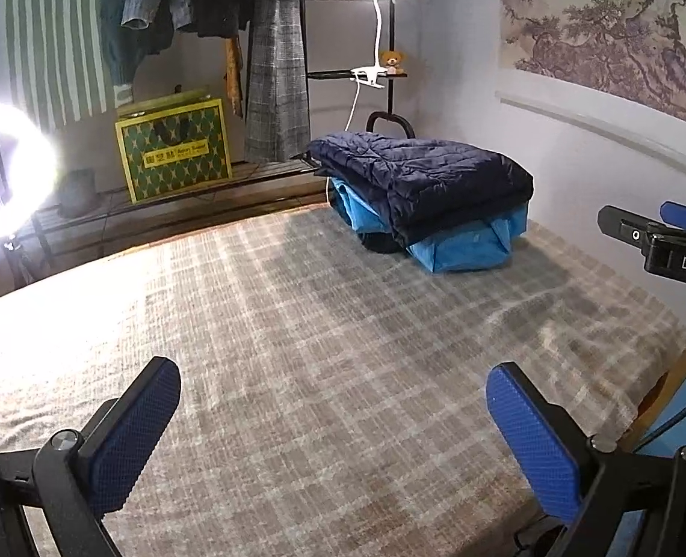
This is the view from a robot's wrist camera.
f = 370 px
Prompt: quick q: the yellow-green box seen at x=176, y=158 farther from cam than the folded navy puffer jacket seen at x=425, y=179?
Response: Yes

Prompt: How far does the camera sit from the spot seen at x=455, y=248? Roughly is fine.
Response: 0.56 meters

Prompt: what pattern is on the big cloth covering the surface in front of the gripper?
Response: It has a plaid pattern of pale crossing lines.

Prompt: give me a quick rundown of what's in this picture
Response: An open two-jaw gripper faces a cloth-covered bed with a stack of folded navy and blue items, with a bright lamp, hanging clothes and a patterned box behind it.

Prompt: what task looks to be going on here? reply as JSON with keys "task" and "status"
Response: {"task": "folding and stacking clothes", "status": "folded items are in a pile, gripper is open and empty"}

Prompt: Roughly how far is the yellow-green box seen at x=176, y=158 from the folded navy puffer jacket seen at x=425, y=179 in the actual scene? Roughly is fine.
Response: 0.82 meters

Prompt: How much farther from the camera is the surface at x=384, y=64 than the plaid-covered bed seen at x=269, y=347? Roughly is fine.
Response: 0.76 meters

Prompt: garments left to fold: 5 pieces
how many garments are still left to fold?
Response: There are 5 pieces left to fold.

